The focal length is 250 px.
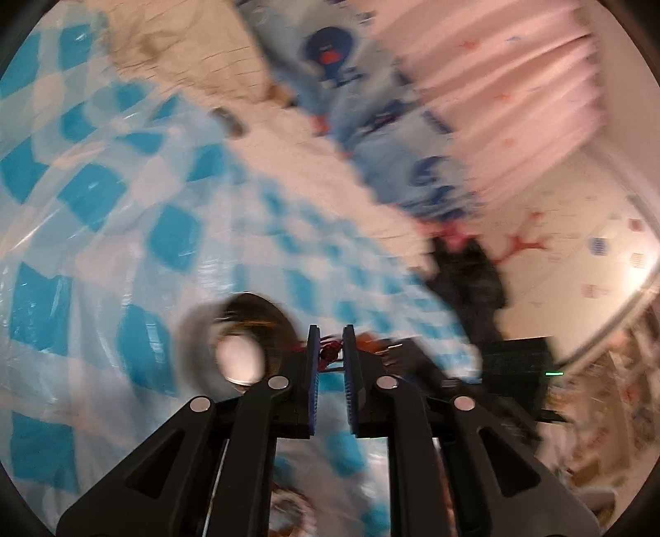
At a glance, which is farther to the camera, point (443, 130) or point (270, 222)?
point (443, 130)

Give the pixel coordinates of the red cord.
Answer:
(330,351)

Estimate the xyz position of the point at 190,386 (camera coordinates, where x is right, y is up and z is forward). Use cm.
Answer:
(-11.1, -9.5, 16.8)

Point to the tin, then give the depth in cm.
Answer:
(243,343), 23.1 cm

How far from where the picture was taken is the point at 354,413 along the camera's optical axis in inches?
2.67

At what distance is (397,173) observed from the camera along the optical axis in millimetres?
1003

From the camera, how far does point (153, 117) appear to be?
0.247 meters

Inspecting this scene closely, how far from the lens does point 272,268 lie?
298 millimetres

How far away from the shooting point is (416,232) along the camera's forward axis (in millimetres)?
1208

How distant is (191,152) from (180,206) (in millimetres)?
93

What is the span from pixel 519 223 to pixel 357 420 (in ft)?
6.501

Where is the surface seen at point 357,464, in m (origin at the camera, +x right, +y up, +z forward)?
(0.034, -0.224, 0.228)

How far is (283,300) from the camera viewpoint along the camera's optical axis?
0.913 ft

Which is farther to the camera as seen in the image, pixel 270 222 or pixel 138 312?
pixel 270 222

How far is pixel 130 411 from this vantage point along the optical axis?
107 mm

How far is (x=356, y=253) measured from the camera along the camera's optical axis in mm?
565

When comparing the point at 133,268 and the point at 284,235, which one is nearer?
the point at 133,268

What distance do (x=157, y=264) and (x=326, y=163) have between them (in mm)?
761
